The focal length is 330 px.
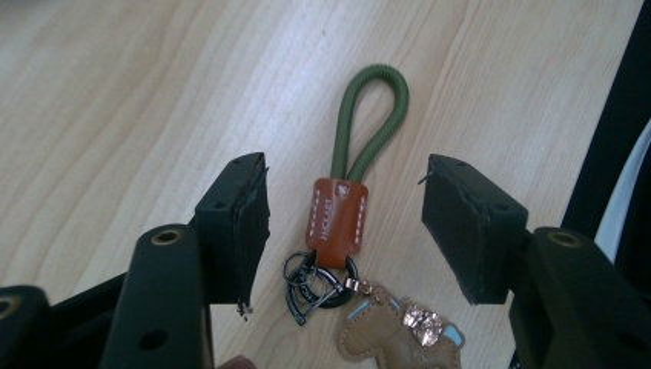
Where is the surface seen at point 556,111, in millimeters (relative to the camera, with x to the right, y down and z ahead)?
(125, -40, 179)

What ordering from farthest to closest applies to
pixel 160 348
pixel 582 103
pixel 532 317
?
pixel 582 103
pixel 532 317
pixel 160 348

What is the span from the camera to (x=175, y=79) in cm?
17.2

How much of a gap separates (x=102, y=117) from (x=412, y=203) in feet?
0.533

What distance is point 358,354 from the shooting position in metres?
0.153

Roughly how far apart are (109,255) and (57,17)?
0.128 m

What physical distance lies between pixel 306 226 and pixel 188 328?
0.113m

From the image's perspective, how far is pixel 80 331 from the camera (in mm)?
64

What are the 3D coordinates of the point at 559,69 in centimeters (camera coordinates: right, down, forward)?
(12.9, -6.3, 18.3)

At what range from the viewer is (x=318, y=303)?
0.155 metres

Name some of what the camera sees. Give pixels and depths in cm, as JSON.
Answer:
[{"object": "tan charm", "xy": [399, 335], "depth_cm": 15.3}]

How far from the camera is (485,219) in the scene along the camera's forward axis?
0.078 meters

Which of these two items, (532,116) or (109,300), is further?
(532,116)

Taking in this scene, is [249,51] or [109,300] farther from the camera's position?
[249,51]

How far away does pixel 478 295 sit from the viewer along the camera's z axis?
0.084 meters

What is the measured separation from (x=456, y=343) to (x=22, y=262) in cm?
20.7

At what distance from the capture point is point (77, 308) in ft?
0.214

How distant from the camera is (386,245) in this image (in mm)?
165
